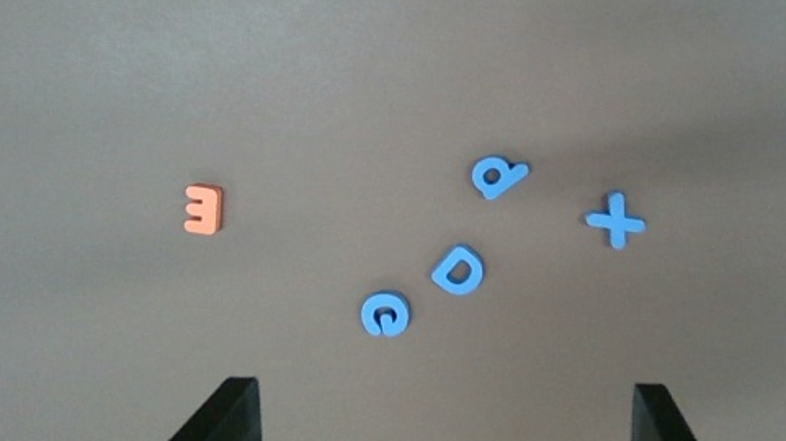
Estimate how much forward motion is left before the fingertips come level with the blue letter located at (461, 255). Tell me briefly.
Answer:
Approx. 257 mm.
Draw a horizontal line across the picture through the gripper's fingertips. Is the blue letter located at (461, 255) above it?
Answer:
Yes.
